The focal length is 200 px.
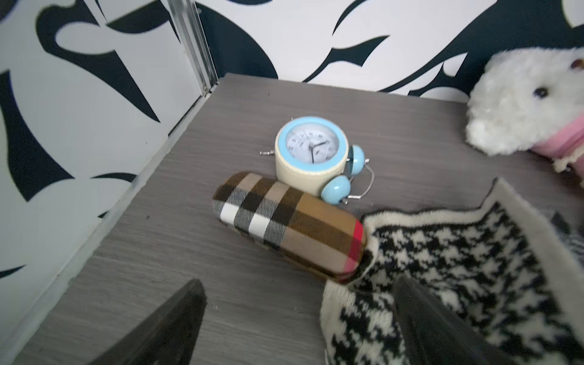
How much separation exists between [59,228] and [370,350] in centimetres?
35.4

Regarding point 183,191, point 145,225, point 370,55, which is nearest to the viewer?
point 145,225

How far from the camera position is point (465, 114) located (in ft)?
1.143

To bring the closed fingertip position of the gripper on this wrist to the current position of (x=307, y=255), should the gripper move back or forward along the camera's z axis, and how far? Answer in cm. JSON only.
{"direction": "forward", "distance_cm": 8.4}

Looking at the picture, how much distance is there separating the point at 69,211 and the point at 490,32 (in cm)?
63.6

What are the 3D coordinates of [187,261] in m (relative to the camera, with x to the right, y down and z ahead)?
(-0.109, 0.080, 0.203)

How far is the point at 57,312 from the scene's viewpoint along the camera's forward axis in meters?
0.179

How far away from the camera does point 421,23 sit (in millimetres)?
327

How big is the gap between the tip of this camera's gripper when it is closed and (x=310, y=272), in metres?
0.100

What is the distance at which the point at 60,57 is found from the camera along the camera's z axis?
22.4 centimetres

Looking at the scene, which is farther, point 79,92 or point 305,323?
point 79,92

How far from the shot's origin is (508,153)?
27.5 centimetres

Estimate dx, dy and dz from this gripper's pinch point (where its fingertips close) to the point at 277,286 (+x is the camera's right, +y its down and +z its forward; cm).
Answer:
(-1.8, 4.6, 9.4)

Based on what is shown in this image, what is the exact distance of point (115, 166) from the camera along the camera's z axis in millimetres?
299

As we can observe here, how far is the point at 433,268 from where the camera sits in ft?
0.632

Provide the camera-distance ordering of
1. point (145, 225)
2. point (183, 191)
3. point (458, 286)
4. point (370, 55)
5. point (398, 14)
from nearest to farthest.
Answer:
point (458, 286) → point (145, 225) → point (183, 191) → point (398, 14) → point (370, 55)

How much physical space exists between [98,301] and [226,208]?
13.5cm

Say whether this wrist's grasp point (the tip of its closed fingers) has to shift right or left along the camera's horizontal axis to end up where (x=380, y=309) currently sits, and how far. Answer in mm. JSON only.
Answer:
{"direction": "right", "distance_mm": 57}

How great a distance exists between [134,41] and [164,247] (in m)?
0.287

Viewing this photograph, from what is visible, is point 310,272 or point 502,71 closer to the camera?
point 310,272

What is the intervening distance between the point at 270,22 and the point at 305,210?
342 mm

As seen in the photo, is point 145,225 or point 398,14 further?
point 398,14

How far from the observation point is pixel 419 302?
79mm

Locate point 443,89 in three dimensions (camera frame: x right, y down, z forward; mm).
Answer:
(281, -154, 389)

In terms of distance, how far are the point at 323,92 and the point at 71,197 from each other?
0.394 meters

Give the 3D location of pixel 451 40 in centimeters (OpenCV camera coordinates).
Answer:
(25.4, -20.8, 33.4)

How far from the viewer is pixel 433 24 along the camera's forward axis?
12.75 inches
